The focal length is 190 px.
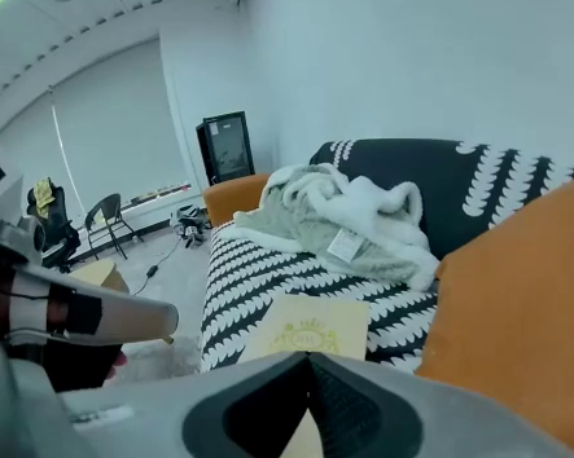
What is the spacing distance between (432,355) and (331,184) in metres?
0.492

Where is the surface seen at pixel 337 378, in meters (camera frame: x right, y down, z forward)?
(0.020, 0.064, 0.068)

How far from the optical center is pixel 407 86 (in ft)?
1.467

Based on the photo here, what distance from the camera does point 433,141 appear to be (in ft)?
1.295

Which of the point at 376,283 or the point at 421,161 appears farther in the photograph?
the point at 421,161

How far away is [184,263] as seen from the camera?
147.1 cm

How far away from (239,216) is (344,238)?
472mm

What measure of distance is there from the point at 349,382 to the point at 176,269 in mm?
1617

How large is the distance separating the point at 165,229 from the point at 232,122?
1619 mm

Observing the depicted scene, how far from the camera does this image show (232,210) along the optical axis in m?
0.952

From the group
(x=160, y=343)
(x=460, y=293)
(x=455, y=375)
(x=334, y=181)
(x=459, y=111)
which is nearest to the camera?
(x=455, y=375)

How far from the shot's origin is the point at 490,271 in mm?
148

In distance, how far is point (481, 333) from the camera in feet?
0.362

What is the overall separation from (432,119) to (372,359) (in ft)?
1.883

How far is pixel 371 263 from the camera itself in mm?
371

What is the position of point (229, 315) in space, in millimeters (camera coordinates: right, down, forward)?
(-117, 169, 365)

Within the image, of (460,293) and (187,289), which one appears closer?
(460,293)

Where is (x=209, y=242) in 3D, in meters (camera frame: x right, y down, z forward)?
(-0.696, 0.112, 1.719)

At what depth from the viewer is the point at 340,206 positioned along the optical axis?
0.444 meters

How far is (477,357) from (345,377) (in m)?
0.143

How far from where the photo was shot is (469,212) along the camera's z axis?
291mm

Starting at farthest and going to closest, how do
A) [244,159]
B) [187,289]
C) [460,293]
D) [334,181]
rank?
[244,159] > [187,289] > [334,181] > [460,293]

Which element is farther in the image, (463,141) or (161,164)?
(161,164)
